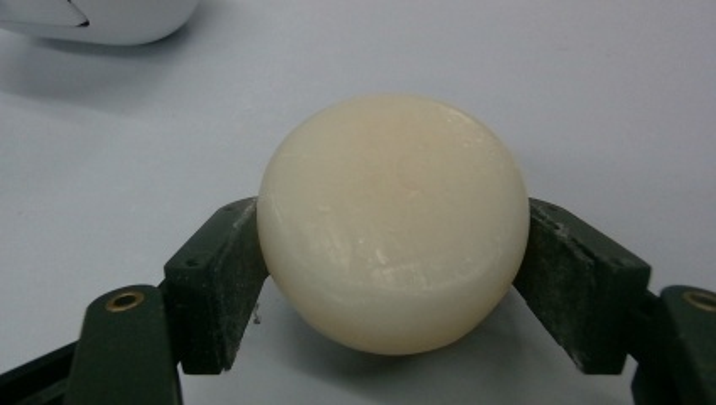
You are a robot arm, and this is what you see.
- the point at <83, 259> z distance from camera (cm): 12.9
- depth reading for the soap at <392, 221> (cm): 7.2
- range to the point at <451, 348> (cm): 10.2
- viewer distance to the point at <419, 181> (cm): 7.6
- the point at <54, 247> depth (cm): 13.3
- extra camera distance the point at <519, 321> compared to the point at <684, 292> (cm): 4.0
